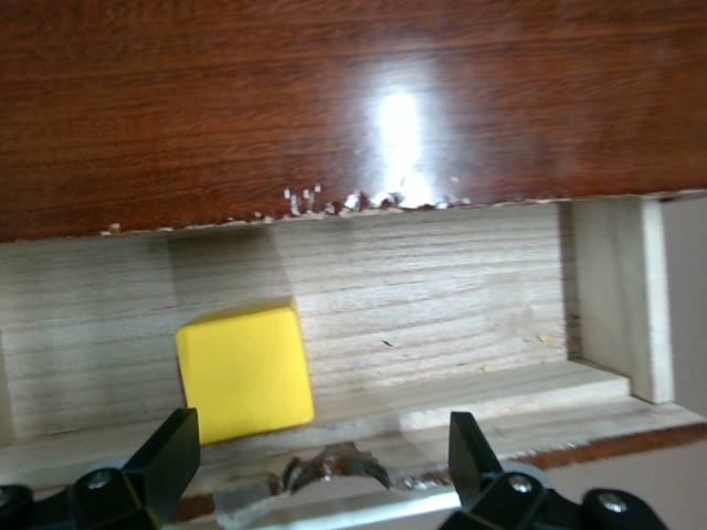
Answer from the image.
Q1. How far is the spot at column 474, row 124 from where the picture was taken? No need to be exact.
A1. About 14 cm.

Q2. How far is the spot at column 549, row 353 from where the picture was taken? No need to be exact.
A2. About 24 cm.

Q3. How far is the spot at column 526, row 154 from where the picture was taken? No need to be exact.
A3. About 15 cm.

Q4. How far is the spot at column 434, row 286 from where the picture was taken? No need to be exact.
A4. About 23 cm.

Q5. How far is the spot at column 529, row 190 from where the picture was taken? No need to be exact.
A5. About 15 cm.

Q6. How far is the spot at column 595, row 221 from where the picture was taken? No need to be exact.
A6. About 22 cm.

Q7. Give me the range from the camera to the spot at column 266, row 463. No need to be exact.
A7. Estimated at 17 cm.

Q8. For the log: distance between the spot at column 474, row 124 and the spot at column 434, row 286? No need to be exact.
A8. About 11 cm.

